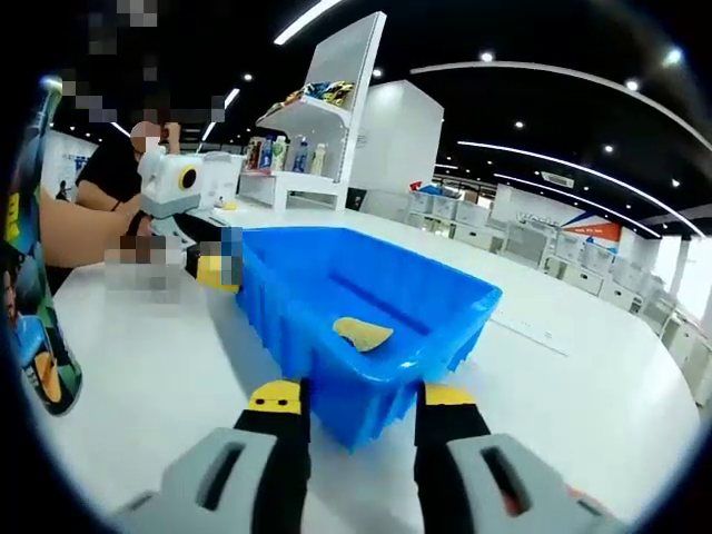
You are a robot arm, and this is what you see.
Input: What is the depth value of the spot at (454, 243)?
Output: 32.9 in
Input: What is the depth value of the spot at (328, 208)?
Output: 47.7 in
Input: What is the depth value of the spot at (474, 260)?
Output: 24.4 in
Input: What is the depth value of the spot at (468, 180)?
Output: 191.0 in
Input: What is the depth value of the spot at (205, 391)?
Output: 4.4 in
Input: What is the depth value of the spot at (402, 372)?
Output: 3.1 in
